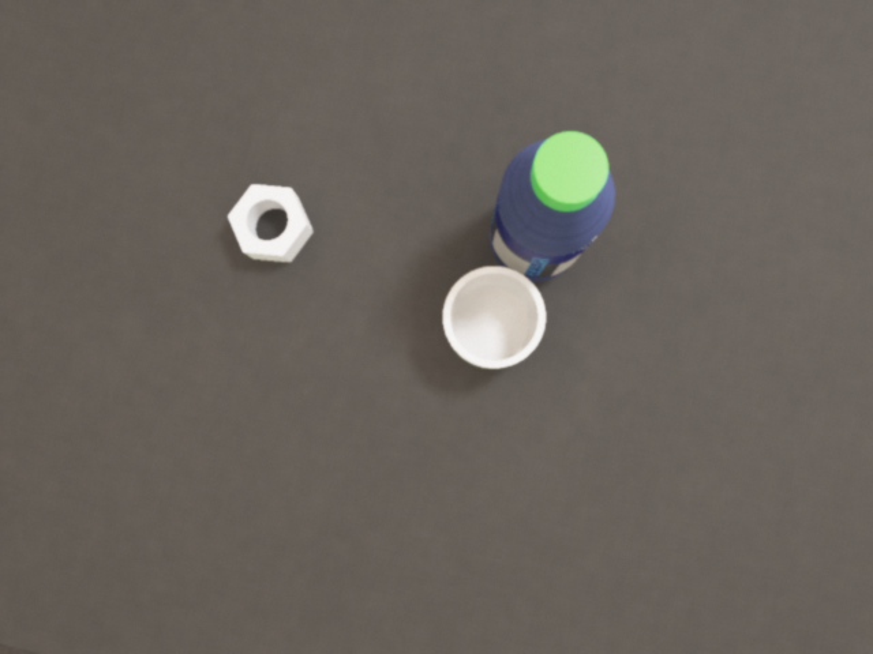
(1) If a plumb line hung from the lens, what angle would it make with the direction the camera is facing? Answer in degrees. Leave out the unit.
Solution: 6
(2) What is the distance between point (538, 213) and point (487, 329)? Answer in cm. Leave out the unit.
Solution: 11.4
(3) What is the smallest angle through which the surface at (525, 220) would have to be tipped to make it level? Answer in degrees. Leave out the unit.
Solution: 63
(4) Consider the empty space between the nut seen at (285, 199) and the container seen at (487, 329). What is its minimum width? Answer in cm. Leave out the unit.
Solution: 9.1
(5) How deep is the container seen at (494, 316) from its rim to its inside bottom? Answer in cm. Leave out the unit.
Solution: 3.4
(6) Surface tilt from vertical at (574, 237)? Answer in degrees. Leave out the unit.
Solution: 27
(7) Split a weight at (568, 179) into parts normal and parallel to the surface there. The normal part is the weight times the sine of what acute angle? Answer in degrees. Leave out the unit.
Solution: 90
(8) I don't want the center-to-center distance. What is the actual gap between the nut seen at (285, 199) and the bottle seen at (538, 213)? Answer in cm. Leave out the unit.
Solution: 10.3
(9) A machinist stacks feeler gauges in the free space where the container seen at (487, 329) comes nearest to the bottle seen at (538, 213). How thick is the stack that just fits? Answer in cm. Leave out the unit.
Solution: 0.4
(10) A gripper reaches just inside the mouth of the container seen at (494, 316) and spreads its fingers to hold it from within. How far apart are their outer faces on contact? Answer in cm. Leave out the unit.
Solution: 4.7
